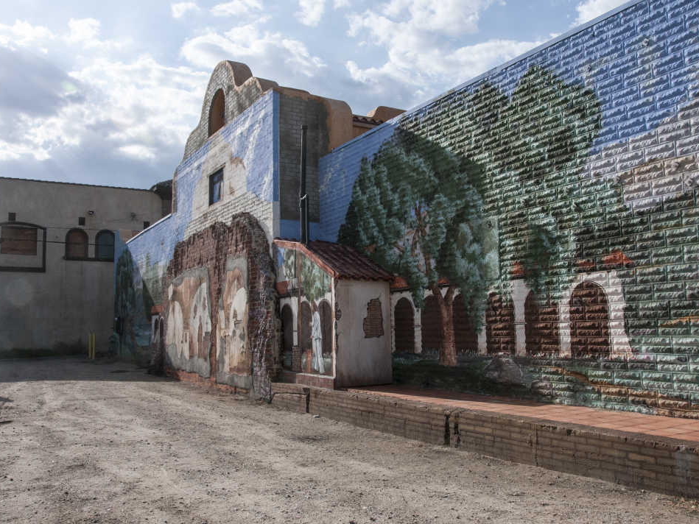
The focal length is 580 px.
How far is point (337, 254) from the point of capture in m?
10.9

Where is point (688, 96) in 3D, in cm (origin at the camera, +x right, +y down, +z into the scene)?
(377, -184, 648)

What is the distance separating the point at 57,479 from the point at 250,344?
22.8ft

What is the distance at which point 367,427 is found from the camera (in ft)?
27.0

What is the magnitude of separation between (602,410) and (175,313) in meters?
13.2

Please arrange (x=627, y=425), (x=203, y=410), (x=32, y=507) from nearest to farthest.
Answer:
(x=32, y=507) → (x=627, y=425) → (x=203, y=410)

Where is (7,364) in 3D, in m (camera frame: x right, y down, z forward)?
(-12.91, 3.88, 21.98)

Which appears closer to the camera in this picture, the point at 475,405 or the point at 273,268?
the point at 475,405

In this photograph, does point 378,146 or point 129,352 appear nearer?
point 378,146

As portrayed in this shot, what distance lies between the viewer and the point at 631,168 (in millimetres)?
6920

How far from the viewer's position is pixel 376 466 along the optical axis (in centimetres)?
586

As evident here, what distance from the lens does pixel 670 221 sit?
6.49m

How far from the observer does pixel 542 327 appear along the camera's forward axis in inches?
307

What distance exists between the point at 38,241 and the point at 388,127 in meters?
21.0

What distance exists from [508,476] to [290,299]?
6.45 m

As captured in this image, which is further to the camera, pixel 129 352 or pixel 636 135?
pixel 129 352

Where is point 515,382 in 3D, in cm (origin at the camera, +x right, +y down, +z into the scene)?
(231, 167, 810)

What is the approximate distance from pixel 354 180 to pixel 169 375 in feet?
31.5

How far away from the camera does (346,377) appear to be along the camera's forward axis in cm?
966

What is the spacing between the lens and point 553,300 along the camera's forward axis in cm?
768

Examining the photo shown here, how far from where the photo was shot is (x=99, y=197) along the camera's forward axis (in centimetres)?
2735

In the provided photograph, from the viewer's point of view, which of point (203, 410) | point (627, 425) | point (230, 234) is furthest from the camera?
point (230, 234)

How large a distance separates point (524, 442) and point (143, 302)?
1842cm
